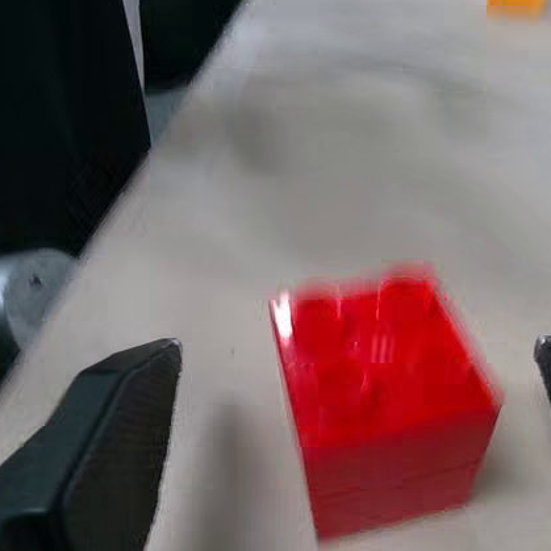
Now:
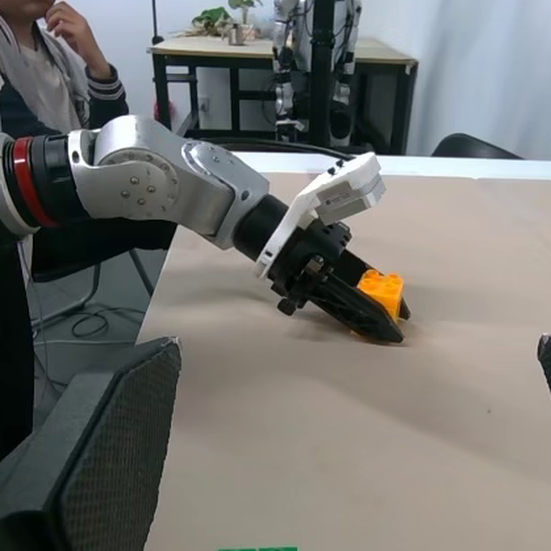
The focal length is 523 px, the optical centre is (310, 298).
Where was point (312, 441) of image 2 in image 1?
[434, 86]
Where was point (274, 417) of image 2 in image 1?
[388, 68]
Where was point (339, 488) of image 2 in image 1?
[468, 120]
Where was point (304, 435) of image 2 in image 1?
[425, 81]
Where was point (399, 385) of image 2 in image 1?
out of view
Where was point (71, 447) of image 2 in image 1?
on the gripper
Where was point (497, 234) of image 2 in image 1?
out of view
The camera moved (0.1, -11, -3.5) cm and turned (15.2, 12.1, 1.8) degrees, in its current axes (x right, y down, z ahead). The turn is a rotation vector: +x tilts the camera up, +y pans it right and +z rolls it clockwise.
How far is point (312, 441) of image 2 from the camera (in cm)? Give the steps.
Match in image 1: (434, 86)
Lens distortion: small
Without the rotation = (434, 86) rotated by (-15.2, -12.1, -1.8) degrees = (312, 237)
Parallax in y = 237 − 441 = -204 px
Pixels from centre = 237 − 298 = -61 px
Depth = (focal length × move down − pixels from centre × move ahead) / parallax = (523 × (-11) − (-61) × (-3.5)) / (-204) = (-5753 − 213.5) / (-204) = -5966.5 / (-204) = 29.2 cm
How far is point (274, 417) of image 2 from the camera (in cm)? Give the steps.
Match in image 1: (388, 68)
Lens distortion: small
Without the rotation = (388, 68) rotated by (-15.2, -12.1, -1.8) degrees = (270, 220)
Parallax in y = 220 − 417 = -197 px
Pixels from centre = 220 − 298 = -78 px
Depth = (focal length × move down − pixels from centre × move ahead) / parallax = (523 × (-11) − (-78) × (-3.5)) / (-197) = (-5753 − 273) / (-197) = -6026 / (-197) = 30.6 cm
